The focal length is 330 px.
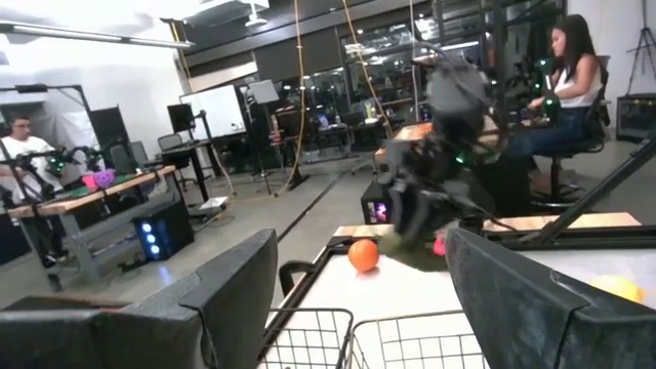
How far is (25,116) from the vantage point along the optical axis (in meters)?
3.219

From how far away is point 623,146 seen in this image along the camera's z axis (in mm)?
3484

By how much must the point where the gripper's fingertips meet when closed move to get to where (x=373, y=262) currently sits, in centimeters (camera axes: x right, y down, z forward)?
(8.9, 15.8, 67.1)

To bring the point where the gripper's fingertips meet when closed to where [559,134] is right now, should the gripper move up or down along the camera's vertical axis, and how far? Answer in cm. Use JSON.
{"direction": "up", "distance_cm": 35.6}

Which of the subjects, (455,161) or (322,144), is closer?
(455,161)

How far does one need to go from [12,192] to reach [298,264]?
3.436 m

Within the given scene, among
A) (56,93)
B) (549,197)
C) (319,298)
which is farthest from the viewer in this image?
(56,93)

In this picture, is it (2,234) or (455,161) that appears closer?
(455,161)

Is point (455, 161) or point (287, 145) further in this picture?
point (287, 145)

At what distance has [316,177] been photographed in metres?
5.087

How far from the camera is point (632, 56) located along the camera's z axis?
3548 mm

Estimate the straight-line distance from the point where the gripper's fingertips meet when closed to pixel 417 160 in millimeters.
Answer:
315

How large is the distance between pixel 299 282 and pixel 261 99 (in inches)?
168.38

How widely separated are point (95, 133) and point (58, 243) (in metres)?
1.255

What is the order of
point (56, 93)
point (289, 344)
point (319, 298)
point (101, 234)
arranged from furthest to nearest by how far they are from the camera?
point (56, 93)
point (101, 234)
point (319, 298)
point (289, 344)

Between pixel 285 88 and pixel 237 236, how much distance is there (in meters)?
2.409

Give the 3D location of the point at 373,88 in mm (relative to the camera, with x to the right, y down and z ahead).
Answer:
(591, -1383, 4637)

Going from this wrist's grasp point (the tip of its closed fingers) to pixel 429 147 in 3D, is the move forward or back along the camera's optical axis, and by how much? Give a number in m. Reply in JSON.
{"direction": "forward", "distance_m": 0.291}

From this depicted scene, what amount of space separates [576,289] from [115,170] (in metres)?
4.012

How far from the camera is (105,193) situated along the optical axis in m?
2.879

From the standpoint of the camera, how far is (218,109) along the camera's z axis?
15.826 ft

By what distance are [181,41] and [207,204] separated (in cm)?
265.8

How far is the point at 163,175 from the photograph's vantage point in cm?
350.3

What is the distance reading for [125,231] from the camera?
3.199m

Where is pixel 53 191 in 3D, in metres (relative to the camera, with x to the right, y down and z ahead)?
(-2.480, 0.032, 2.930)

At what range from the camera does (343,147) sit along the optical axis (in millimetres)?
4661

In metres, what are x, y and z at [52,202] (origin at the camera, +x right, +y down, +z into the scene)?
(-2.333, 0.125, 2.746)
